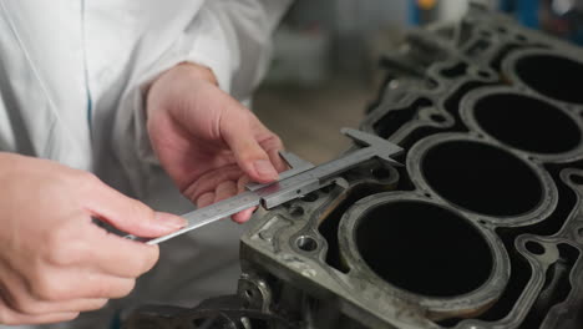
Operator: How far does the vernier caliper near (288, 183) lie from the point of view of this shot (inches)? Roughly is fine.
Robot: 22 inches
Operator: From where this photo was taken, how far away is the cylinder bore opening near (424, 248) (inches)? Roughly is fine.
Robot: 22 inches
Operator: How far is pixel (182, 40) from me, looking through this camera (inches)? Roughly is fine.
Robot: 27 inches
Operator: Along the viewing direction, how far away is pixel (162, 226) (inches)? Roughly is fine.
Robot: 20 inches
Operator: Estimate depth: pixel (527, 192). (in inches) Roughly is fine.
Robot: 23 inches
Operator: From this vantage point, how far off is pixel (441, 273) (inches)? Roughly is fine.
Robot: 23 inches
